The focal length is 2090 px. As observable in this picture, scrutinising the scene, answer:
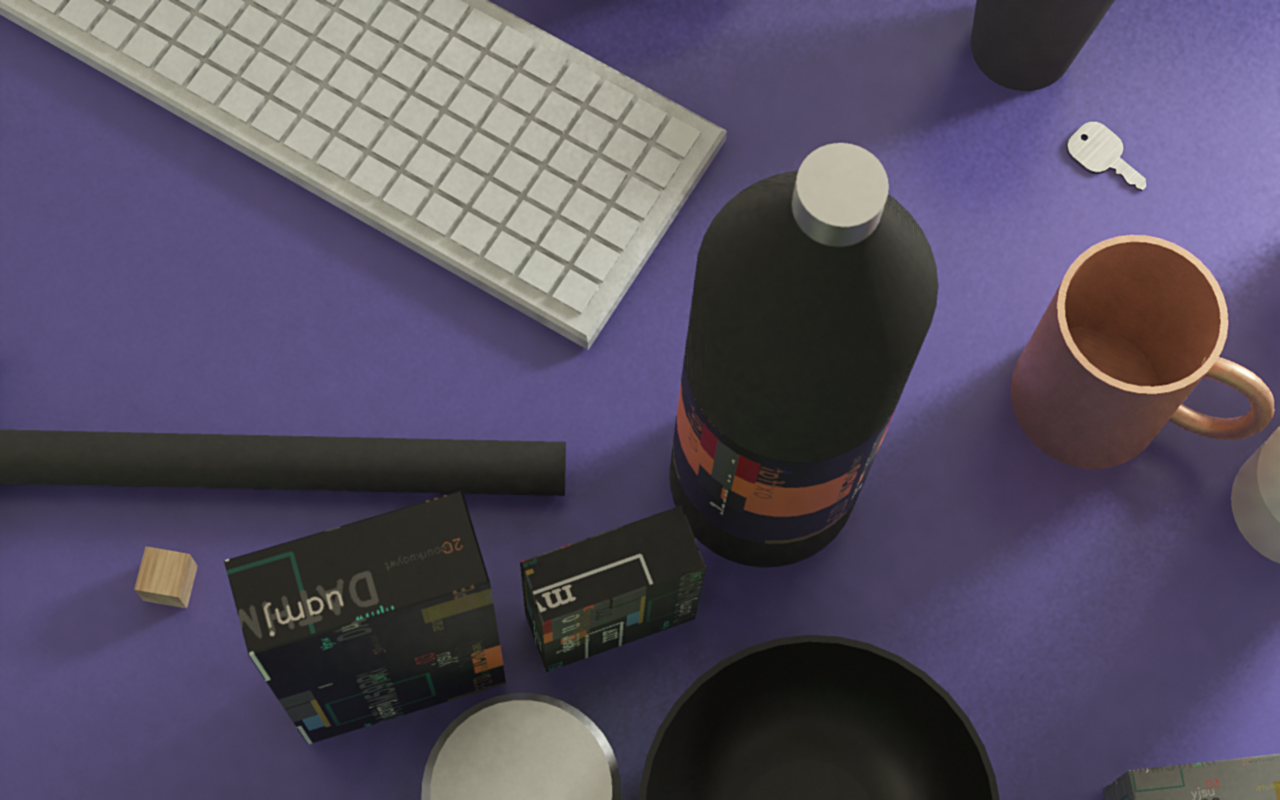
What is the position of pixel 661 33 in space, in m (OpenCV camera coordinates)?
(0.011, -0.184, 1.050)

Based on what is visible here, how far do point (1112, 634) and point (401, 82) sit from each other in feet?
1.402

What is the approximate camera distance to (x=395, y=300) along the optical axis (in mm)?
997

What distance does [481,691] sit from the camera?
0.934 meters

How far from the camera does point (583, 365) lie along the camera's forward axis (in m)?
0.988

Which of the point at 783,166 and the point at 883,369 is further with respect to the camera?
the point at 783,166

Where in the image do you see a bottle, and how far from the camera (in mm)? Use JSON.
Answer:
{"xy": [797, 355], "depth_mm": 727}

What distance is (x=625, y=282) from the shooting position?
989 millimetres

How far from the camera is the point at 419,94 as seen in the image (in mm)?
1017

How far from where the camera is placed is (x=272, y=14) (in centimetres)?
103.1

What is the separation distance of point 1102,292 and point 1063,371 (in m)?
0.071

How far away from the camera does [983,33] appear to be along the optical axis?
3.335 ft

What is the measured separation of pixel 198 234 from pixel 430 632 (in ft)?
0.955

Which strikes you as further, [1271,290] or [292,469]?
[1271,290]

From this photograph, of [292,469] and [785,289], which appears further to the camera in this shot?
[292,469]

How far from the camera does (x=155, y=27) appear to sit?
3.359 ft

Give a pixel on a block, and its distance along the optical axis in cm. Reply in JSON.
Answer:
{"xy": [166, 577], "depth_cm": 92.7}

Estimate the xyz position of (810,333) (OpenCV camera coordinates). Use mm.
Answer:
(59, -23, 720)

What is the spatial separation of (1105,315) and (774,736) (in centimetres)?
25.4
